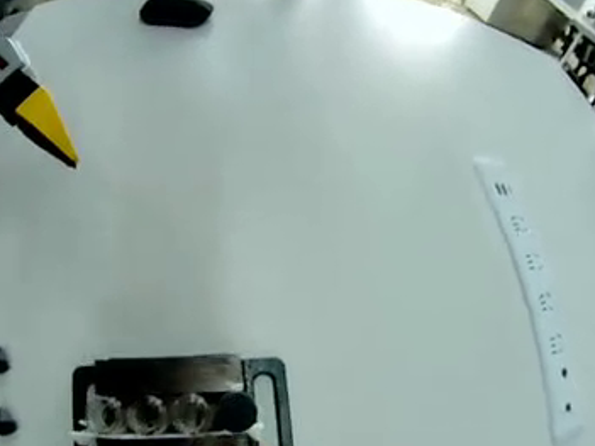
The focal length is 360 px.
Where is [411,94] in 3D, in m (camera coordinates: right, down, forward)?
(0.140, -0.157, 0.402)

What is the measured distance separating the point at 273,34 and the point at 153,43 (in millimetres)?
147

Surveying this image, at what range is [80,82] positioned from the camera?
0.320 m

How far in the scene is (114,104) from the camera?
0.308 m

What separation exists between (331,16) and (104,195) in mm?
418

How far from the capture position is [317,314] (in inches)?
9.44

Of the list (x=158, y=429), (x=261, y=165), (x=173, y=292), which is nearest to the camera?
(x=158, y=429)

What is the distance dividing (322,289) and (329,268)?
0.017 metres

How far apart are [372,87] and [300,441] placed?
0.360 meters

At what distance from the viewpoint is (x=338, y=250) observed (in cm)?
26.9

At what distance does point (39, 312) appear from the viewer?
0.197 metres

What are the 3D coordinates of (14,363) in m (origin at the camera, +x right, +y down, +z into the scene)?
(-0.190, 0.089, 0.173)

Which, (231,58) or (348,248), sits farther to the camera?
(231,58)

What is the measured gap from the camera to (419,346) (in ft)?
0.797

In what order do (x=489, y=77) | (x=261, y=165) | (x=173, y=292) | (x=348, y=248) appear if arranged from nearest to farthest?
(x=173, y=292), (x=348, y=248), (x=261, y=165), (x=489, y=77)

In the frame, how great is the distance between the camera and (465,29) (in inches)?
23.43

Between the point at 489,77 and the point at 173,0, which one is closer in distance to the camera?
the point at 173,0

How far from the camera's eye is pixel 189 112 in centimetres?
31.4

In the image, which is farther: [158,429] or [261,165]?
[261,165]

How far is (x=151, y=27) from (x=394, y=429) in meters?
0.499

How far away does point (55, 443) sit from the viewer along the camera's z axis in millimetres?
155

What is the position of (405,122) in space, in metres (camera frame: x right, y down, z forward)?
(0.119, -0.110, 0.368)

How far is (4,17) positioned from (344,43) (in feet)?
4.928
